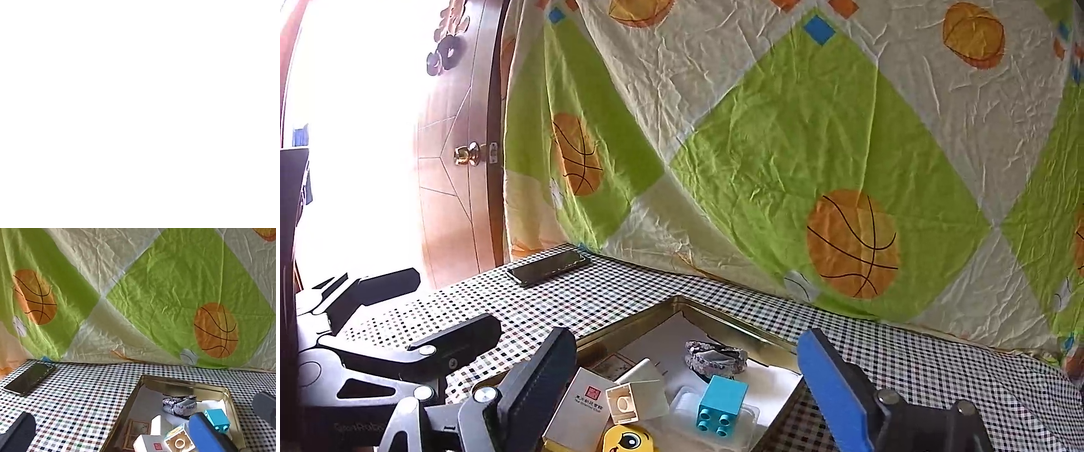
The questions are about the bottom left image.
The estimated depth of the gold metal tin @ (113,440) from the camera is 232 mm.
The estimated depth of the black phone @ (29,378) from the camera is 410 mm.
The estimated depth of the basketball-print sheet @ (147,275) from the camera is 446 mm.
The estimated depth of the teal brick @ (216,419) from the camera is 240 mm.
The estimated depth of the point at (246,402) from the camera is 392 mm.
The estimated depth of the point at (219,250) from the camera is 429 mm.
